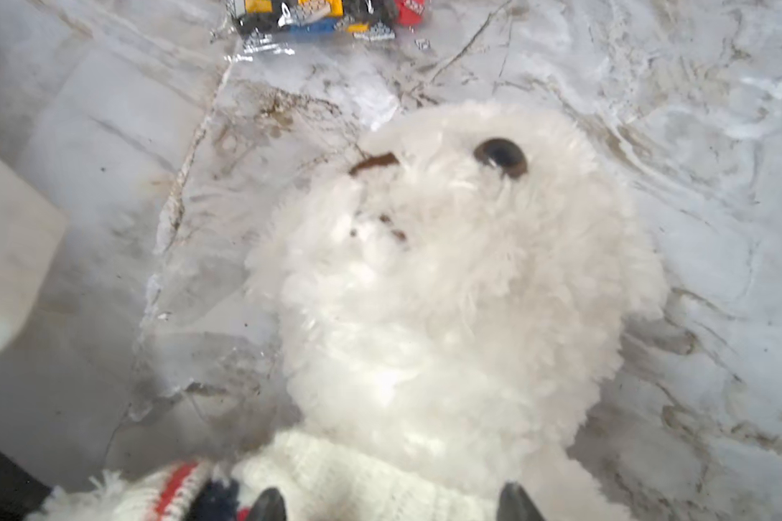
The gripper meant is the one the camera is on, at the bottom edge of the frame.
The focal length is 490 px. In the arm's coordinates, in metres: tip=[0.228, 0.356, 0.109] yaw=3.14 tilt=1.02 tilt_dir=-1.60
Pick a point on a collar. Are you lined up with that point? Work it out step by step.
Collar: at (386, 482)
Going straight down, the gripper lands at: (384, 517)
Error right in the picture ≈ 0.000 m
Error up in the picture ≈ 0.007 m
Picture right, in the arm's axes = (cos(yaw), sin(yaw)) = (cos(3.14), sin(3.14)) = (-1.000, 0.002)
Picture up, in the arm's axes = (-sin(yaw), cos(yaw)) = (-0.002, -1.000)
Move = error right × picture right + error up × picture up = 0.000 × (-1.000, 0.002) + 0.007 × (-0.002, -1.000) = (0.000, -0.007) m
Goal = tip + move = (0.228, 0.356) + (0.000, -0.007) = (0.228, 0.349) m
Length of the move = √(0.000² + (-0.007)²) = 0.007 m
Lined up (within 0.02 m)? 0.007 < 0.02, so yes
